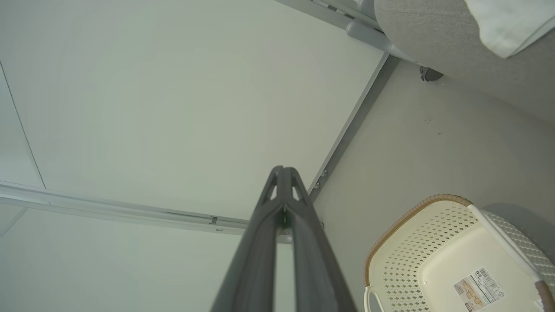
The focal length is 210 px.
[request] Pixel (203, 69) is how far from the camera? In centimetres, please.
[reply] Approx. 68.6cm
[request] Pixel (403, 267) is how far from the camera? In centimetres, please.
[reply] Approx. 48.6cm
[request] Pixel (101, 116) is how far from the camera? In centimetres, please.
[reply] Approx. 74.0cm
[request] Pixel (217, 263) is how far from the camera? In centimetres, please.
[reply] Approx. 88.6cm
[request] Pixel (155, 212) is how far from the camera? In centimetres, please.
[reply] Approx. 101.7cm
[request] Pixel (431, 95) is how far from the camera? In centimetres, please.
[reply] Approx. 58.0cm
